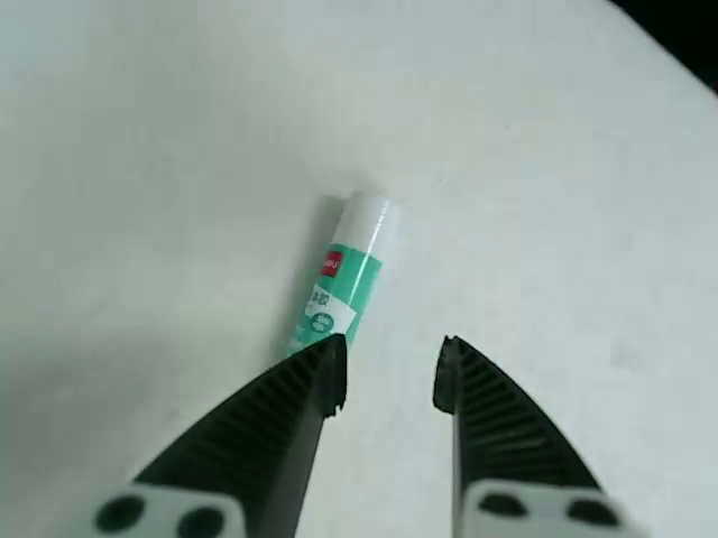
Q1. The point at (384,155) and the glue stick located at (342,289): distance?
A1. 6.3cm

Q2. how far away is the point at (2,132) from the camera in this shot
A2. 18.0cm

Q3. Can you measure the point at (596,407) to the point at (552,239)?
A3. 8.3cm

Q4. Looking at this photo, what's the depth of the glue stick located at (342,289)?
A4. 19.0cm

Q5. The point at (350,87) is how far from the point at (199,494)?
A5. 17.6cm

